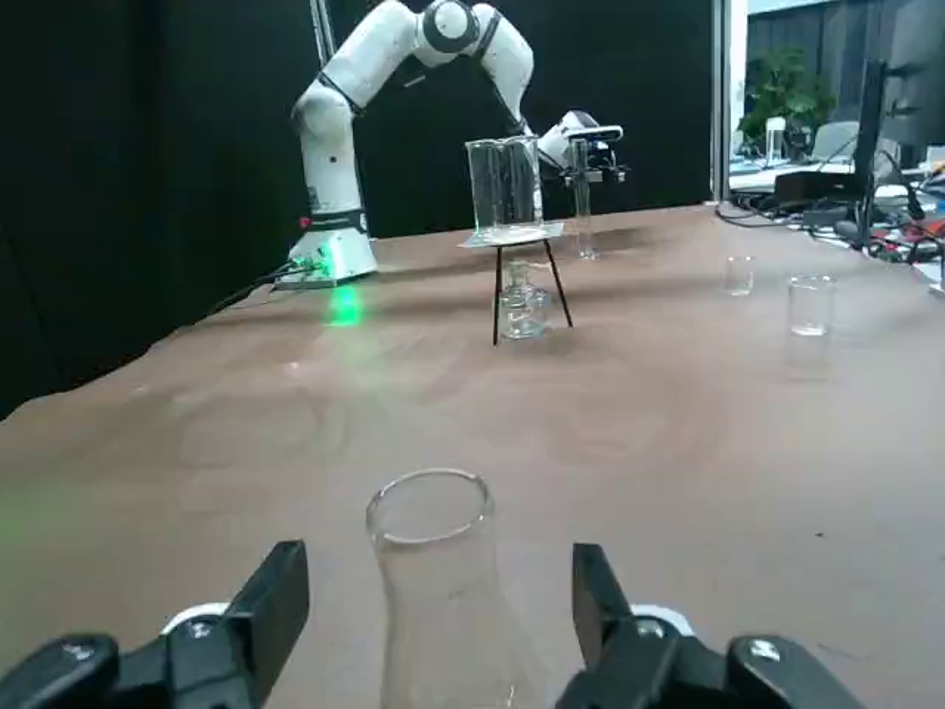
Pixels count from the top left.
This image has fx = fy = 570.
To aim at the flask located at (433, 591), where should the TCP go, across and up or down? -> Approximately 0.5 centimetres left and 2.4 centimetres down.
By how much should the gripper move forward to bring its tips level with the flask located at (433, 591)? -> Around 2.6 centimetres forward.
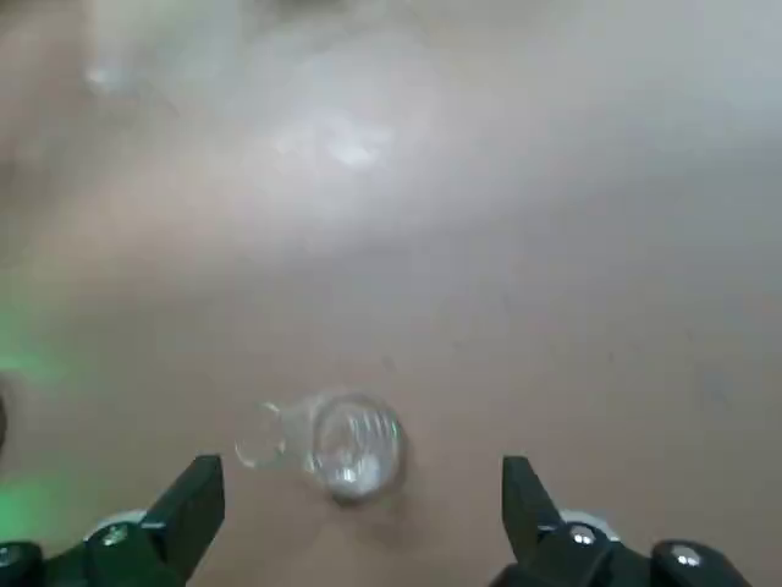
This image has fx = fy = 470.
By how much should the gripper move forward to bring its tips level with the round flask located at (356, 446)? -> Around 23.0 centimetres forward.
